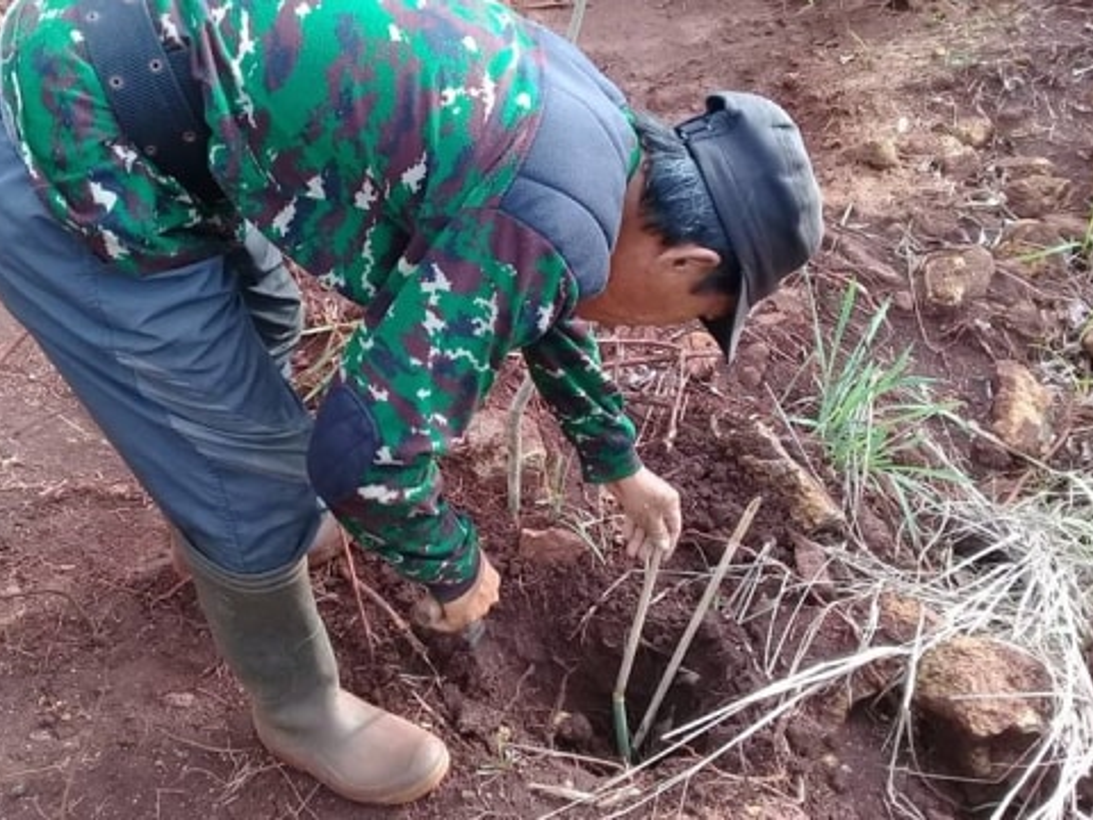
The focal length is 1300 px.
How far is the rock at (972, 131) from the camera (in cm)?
337.1
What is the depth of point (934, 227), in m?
3.076
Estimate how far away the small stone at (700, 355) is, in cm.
265.8
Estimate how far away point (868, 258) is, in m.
2.957
